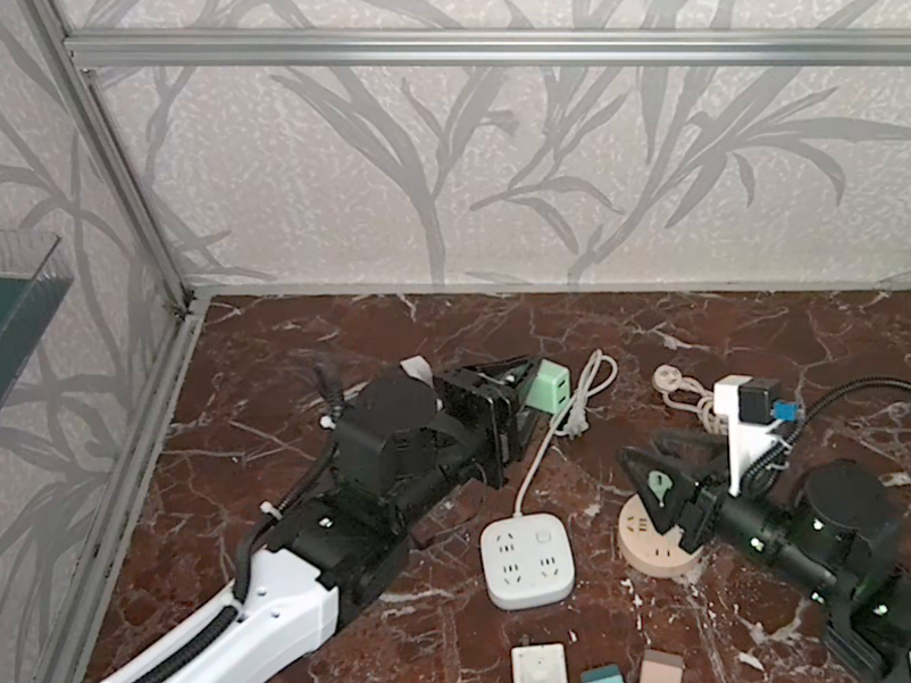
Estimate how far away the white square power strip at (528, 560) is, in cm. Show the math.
Actual size ~ 10.3 cm
Edges: (520, 514), (537, 605)
Size in pixels = sqrt((537 - 520)**2 + (605 - 514)**2) = 93 px
Focal length ~ 840 px
Depth = focal length * actual size / size in pixels = 840 * 10.3 / 93 = 93.0 cm
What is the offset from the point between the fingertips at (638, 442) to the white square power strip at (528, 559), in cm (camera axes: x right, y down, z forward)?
-10.2, 14.8, 18.1
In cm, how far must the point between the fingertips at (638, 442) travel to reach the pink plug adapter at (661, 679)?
27.8
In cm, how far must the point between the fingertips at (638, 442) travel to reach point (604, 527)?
27.0
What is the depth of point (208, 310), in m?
1.229
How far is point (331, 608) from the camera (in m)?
0.552
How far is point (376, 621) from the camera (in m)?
0.922
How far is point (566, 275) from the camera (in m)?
1.275
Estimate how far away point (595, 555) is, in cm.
96.9
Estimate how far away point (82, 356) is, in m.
1.044
